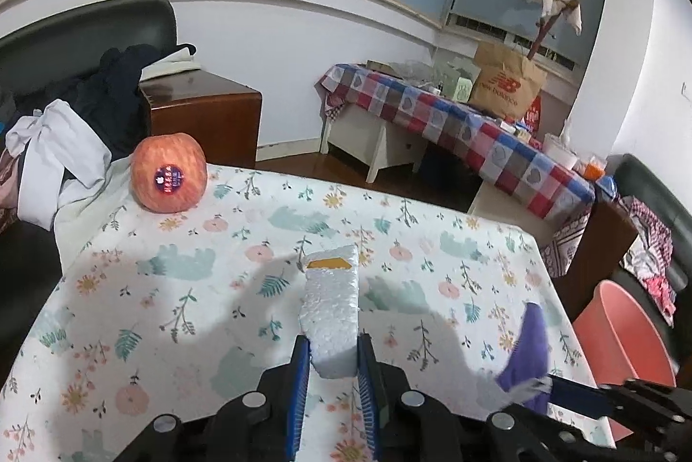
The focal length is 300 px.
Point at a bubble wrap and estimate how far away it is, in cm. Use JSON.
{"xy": [329, 309], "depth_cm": 12.9}
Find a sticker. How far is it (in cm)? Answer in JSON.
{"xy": [169, 176], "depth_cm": 21.8}
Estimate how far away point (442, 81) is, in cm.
114.9
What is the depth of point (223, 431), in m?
0.064
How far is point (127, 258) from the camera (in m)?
0.205
